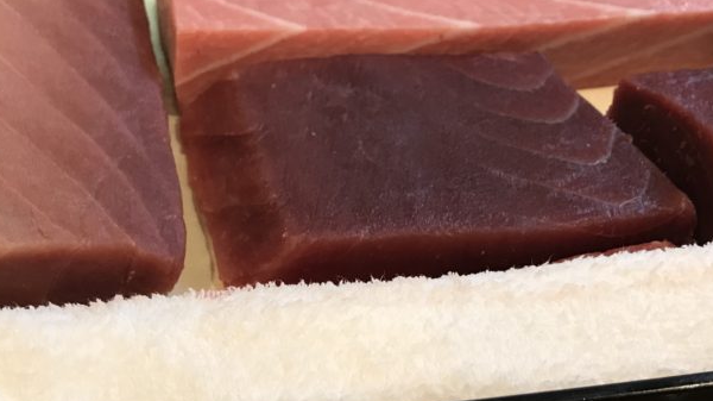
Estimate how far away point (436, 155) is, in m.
0.323
